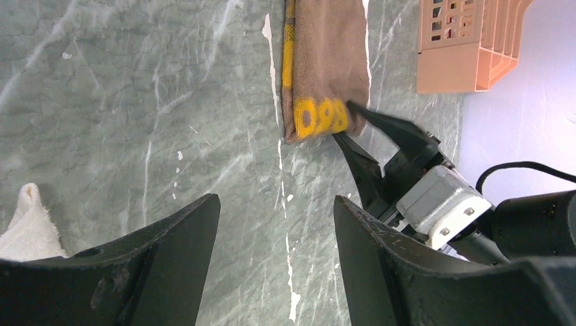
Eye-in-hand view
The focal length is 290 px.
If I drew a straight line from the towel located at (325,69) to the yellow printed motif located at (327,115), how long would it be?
It's about 48 mm.
